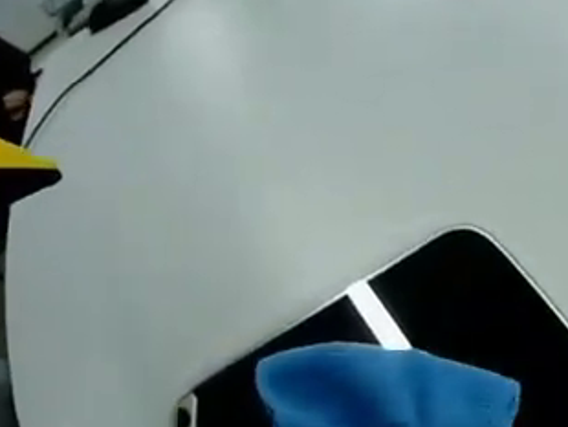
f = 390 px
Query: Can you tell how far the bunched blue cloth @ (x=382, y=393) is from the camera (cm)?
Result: About 11 centimetres from the camera.
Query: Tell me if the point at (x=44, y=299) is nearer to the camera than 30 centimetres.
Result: yes
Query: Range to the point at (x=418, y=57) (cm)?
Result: Somewhere near 25 centimetres.
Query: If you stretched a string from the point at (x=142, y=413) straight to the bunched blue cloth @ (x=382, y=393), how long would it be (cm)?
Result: It's about 11 centimetres.
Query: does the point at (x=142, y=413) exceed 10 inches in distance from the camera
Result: no
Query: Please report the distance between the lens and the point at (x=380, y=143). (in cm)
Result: I'd estimate 21 centimetres.
